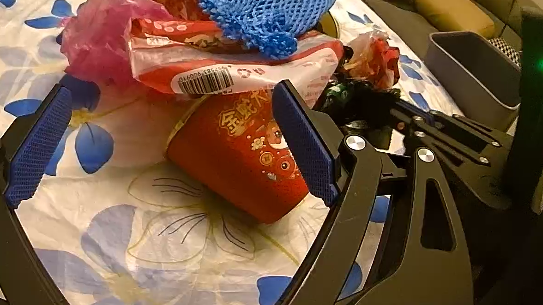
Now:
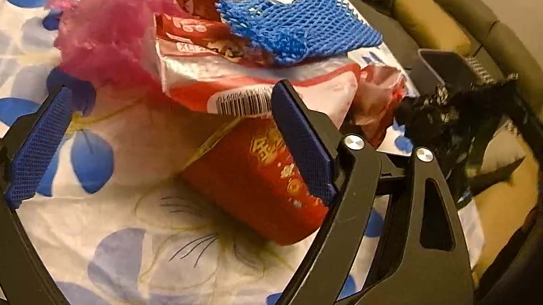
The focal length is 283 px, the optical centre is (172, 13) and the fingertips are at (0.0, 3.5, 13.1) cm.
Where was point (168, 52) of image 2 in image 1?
[139, 46]
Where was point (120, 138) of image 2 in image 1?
[119, 129]
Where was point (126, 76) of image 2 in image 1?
[124, 75]
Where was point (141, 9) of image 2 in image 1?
[130, 14]
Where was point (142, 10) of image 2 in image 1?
[130, 15]
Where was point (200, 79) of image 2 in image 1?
[163, 65]
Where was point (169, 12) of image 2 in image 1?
[156, 17]
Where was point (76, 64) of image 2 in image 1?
[78, 67]
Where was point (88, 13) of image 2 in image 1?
[85, 21]
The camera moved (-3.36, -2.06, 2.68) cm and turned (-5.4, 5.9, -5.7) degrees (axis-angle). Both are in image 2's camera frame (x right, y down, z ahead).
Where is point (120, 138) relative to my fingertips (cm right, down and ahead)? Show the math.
In image 1: (119, 129)
Lens distortion: noticeable, but triangulation still works here
Without the rotation = (119, 129) rotated by (5.4, -5.9, 5.7) degrees = (80, 94)
Shift in y = 94 − 138 = -44 px
Pixels from centre = 94 − 13 = 81 px
Depth = (focal length × move down − pixels from centre × move ahead) ÷ shift = (283 × (-2.06) − 81 × 2.68) ÷ (-44) = (-582.98 − 217.08) ÷ (-44) = -800.06 ÷ (-44) = 18.2 cm
Right of the camera ≈ -3.7 cm
Down from the camera ≈ 8.8 cm
Offset = (right, down, depth) − fingertips = (-3.7, 8.8, 18.2) − (0.0, 3.5, 13.1) = (-3.7, 5.3, 5.1) cm
Between the fingers? no
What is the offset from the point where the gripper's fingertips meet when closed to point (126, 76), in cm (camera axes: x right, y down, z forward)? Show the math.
In image 1: (124, 75)
Lens distortion: small
Without the rotation = (124, 75) rotated by (5.4, -5.9, 5.7) degrees = (90, 42)
Shift in x = 90 − 126 = -36 px
Pixels from centre = 90 − 172 = -82 px
Depth = (focal length × move right − pixels from centre × move ahead) ÷ shift = (283 × (-3.36) − (-82) × 2.68) ÷ (-36) = (-950.88 − (-219.76)) ÷ (-36) = -731.12 ÷ (-36) = 20.3 cm
Right of the camera ≈ -3.4 cm
Down from the camera ≈ 4.7 cm
Offset = (right, down, depth) − fingertips = (-3.4, 4.7, 20.3) − (0.0, 3.5, 13.1) = (-3.4, 1.2, 7.2) cm
Between the fingers? no
